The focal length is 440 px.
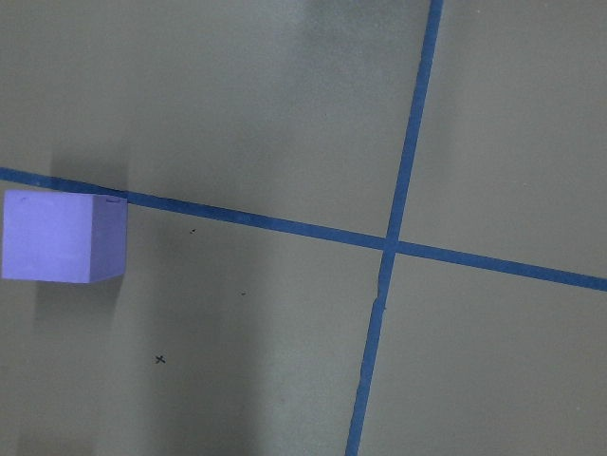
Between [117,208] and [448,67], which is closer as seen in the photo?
[117,208]

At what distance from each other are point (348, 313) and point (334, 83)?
0.617 ft

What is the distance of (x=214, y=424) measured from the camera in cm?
36.0

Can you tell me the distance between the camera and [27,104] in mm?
352

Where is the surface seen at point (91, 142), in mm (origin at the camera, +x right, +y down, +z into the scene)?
(-172, -67, 354)

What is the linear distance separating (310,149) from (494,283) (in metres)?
0.188

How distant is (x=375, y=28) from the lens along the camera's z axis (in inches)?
14.05

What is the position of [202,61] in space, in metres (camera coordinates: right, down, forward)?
(-0.083, -0.133, 0.355)

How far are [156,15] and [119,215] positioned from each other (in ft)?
0.535

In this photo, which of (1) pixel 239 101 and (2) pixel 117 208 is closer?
(2) pixel 117 208

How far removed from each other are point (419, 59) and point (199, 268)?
9.74 inches

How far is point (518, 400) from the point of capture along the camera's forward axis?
0.365 metres

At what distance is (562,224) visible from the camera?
363mm

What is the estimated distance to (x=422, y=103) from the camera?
358 mm

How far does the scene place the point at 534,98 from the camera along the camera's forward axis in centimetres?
36.0

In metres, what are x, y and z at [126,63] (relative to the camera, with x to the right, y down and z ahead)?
(-0.143, -0.132, 0.353)

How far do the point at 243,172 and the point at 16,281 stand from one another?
204 mm

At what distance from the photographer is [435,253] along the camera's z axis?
36.1cm

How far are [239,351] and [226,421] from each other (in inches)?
2.33

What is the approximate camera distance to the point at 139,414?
1.177ft
